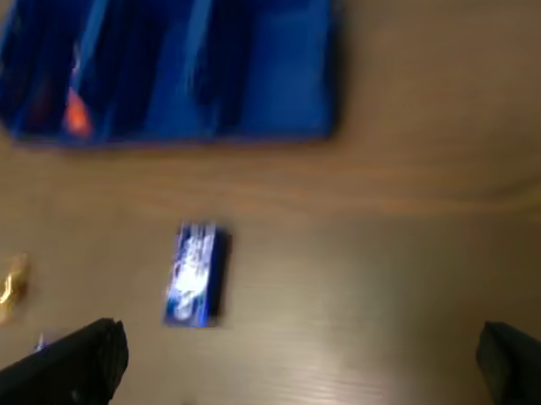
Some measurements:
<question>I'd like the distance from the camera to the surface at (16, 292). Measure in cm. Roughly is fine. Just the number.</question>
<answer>36</answer>
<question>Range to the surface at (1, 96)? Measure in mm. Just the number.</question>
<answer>351</answer>
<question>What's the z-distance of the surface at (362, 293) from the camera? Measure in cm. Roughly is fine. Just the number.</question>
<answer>27</answer>
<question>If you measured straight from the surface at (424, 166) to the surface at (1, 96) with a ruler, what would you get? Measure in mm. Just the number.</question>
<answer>363</answer>
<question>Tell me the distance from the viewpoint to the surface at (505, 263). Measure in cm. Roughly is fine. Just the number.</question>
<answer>25</answer>
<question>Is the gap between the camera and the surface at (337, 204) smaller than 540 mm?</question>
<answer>Yes.</answer>
